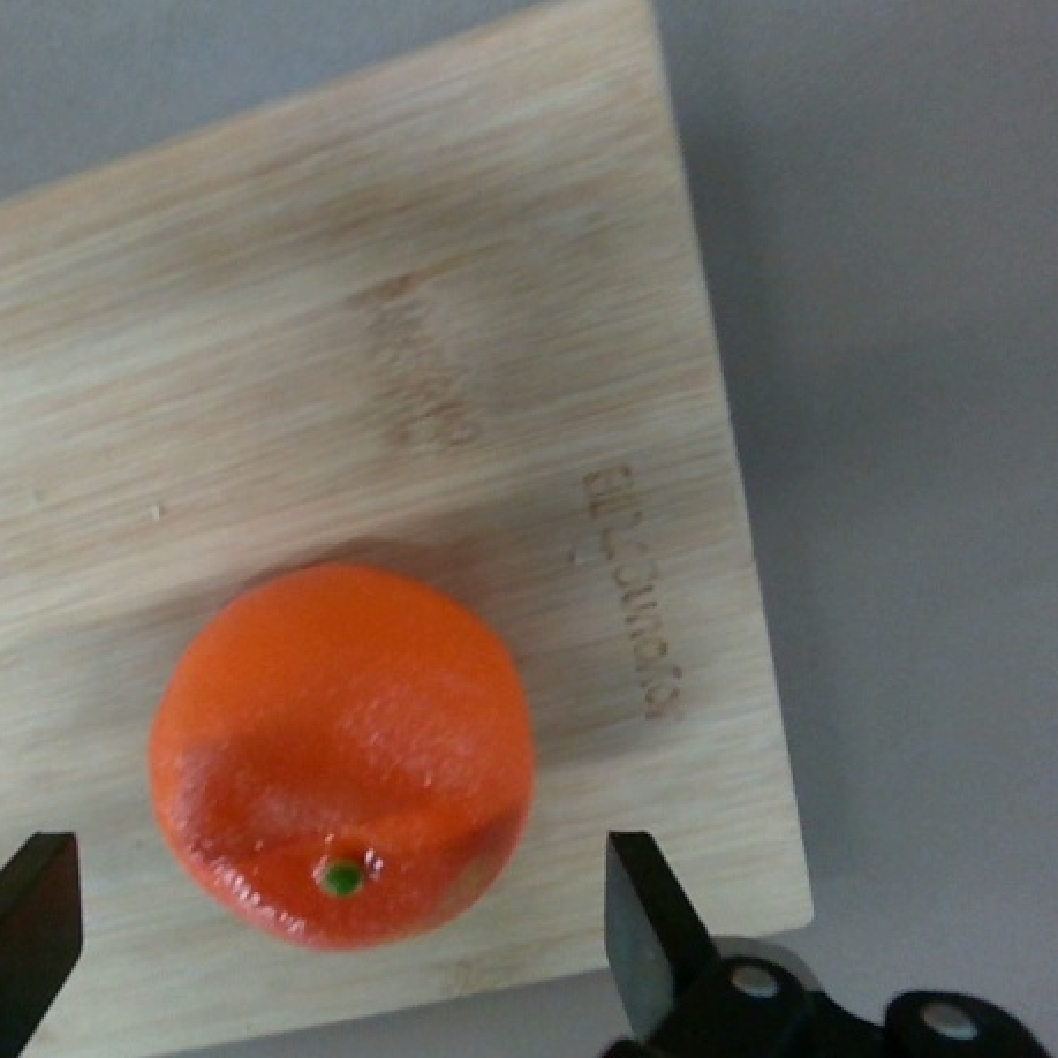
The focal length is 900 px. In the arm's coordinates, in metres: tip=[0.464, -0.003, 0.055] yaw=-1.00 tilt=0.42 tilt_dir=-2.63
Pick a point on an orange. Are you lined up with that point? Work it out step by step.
Orange: at (342, 752)
Going straight down, the gripper lands at: (345, 852)
Gap right in the picture ≈ 0.000 m
Gap up in the picture ≈ 0.025 m
Picture right, in the arm's axes = (cos(yaw), sin(yaw)) = (cos(-1.00), sin(-1.00)) = (0.540, -0.841)
Picture up, in the arm's axes = (-sin(yaw), cos(yaw)) = (0.841, 0.540)
Move = gap right × picture right + gap up × picture up = 0.000 × (0.540, -0.841) + 0.025 × (0.841, 0.540) = (0.021, 0.014) m
Target = tip + move = (0.464, -0.003) + (0.021, 0.014) = (0.485, 0.011) m
Length of the move = √(0.021² + 0.014²) = 0.025 m
Lined up (within 0.02 m)? 0.025 ≥ 0.02, so no
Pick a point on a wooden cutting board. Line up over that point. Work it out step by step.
Wooden cutting board: at (231, 367)
Going straight down, the gripper lands at: (345, 852)
Gap right in the picture ≈ -0.022 m
Gap up in the picture ≈ 0.076 m
Picture right, in the arm's axes = (cos(yaw), sin(yaw)) = (cos(-1.00), sin(-1.00)) = (0.540, -0.841)
Picture up, in the arm's axes = (-sin(yaw), cos(yaw)) = (0.841, 0.540)
Move = gap right × picture right + gap up × picture up = -0.022 × (0.540, -0.841) + 0.076 × (0.841, 0.540) = (0.052, 0.060) m
Target = tip + move = (0.464, -0.003) + (0.052, 0.060) = (0.516, 0.057) m
Length of the move = √(0.052² + 0.060²) = 0.079 m
Lined up to begin with (within 0.02 m)? 0.079 ≥ 0.02, so no
